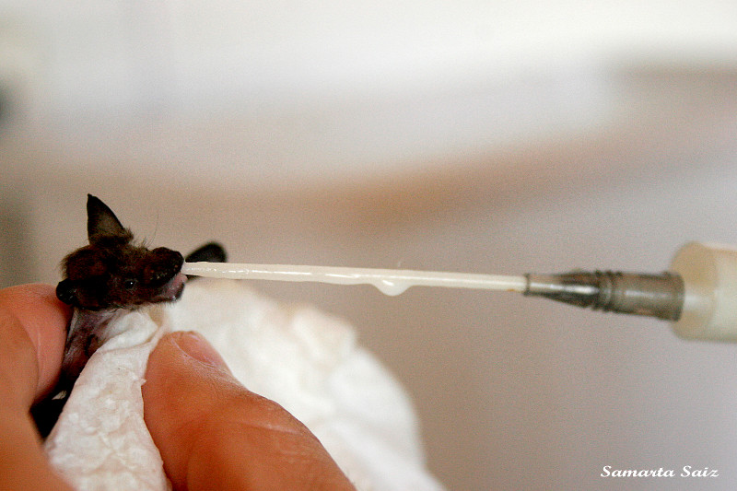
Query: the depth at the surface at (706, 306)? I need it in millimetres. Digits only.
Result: 129
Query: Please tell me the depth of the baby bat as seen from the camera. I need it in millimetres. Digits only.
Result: 131
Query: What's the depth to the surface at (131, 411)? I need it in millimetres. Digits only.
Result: 127
